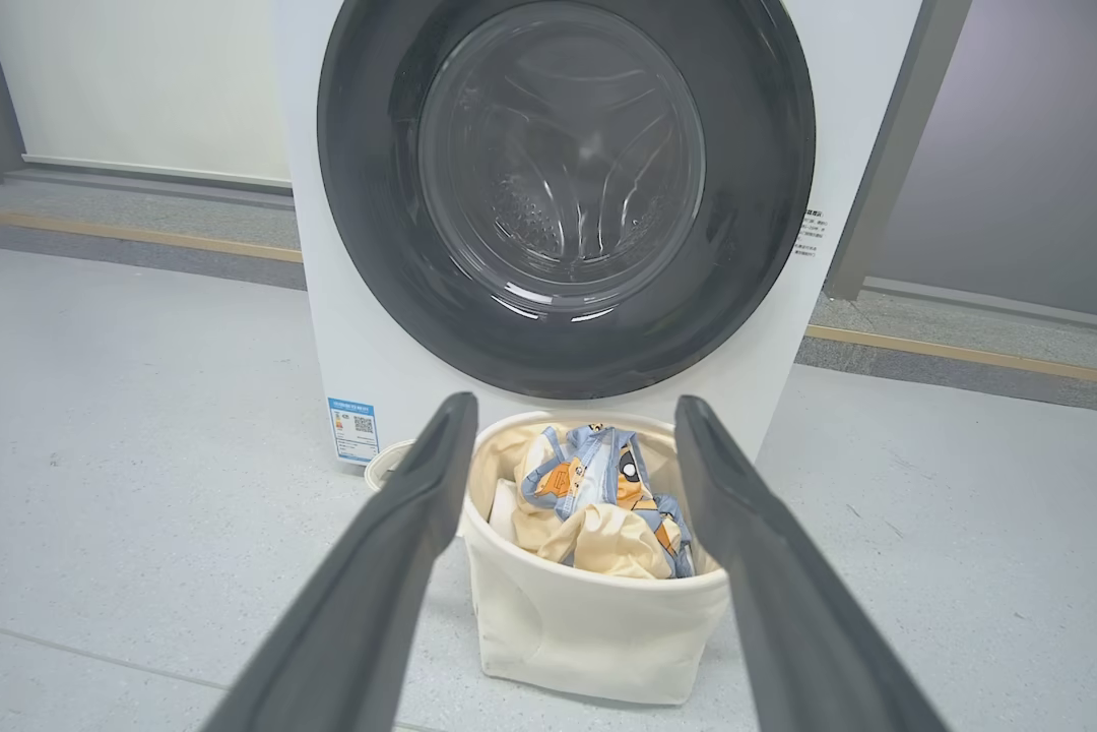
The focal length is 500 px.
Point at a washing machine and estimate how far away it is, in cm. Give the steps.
Pixel: (578, 164)
Endpoints: (300, 231), (841, 231)
Span in pixels = 841 − 300 = 541 px
Physical span ≈ 61.1 cm
Depth = focal length × physical span ÷ span in pixels = 500 × 61.1 ÷ 541 = 56.5 cm
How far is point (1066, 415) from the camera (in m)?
1.241
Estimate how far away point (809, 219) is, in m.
0.516
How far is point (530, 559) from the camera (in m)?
0.430
